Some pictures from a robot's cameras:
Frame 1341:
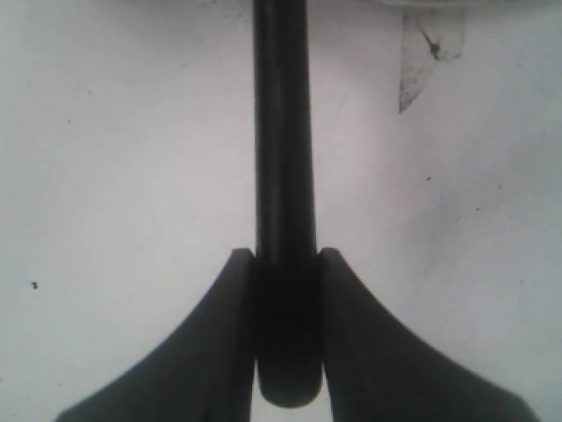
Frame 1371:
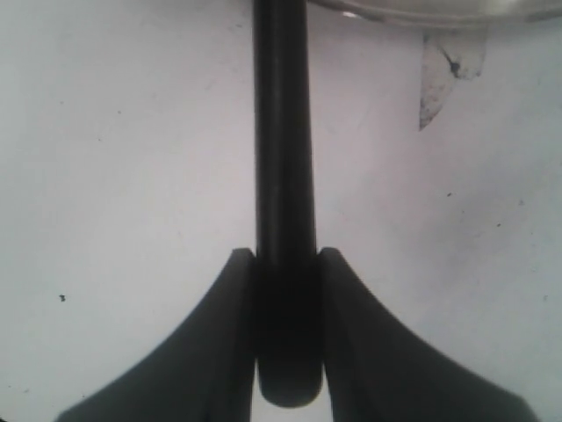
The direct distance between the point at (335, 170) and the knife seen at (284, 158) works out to 48 mm.
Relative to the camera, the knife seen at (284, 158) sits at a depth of 110 mm.
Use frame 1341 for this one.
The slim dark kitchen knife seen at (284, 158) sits 109 mm from the camera.
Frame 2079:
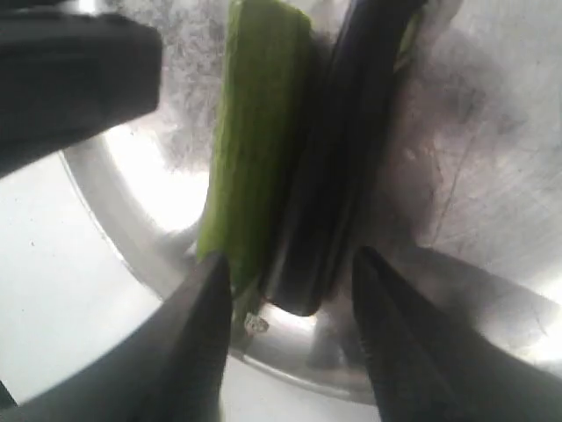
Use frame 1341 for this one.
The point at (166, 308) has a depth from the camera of 173 mm.
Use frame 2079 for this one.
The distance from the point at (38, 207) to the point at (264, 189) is 137 mm.
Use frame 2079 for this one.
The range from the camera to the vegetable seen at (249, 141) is 114 mm.
